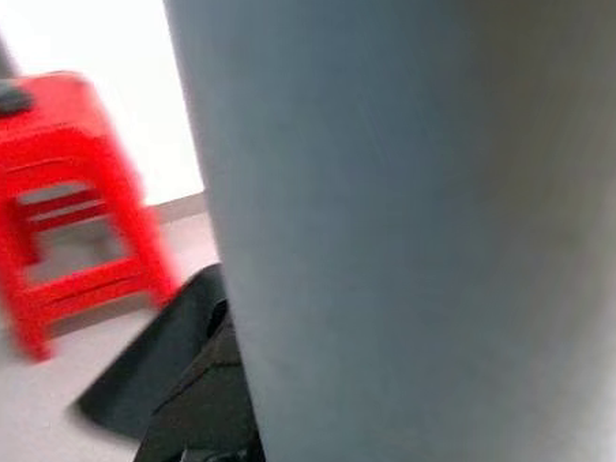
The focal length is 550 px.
Question: The spot at (233, 438) nearer to the lens than the spot at (487, 22)?
Answer: No.

Question: Report the depth value at the spot at (6, 141).
Answer: Around 0.883 meters.

Question: For this image, determine the depth of the spot at (453, 130).
Answer: Somewhere near 0.037 meters.

Question: Where along the depth axis is the spot at (250, 427), counting from the camera?
Answer: I'd estimate 0.063 meters.

Question: Estimate the distance between the camera and the spot at (296, 180).
Answer: Roughly 0.044 meters.

Question: What's the distance to the spot at (260, 458) from the camera position?
Answer: Somewhere near 0.062 meters.

